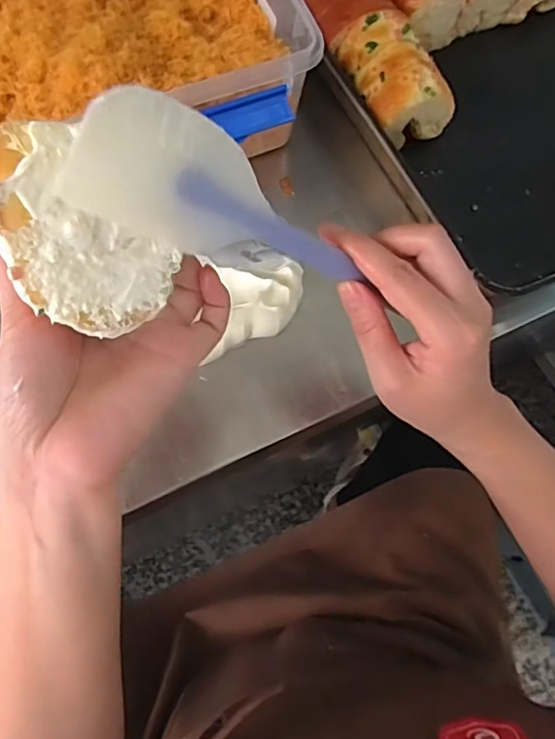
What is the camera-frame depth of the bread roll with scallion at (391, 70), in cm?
50.7
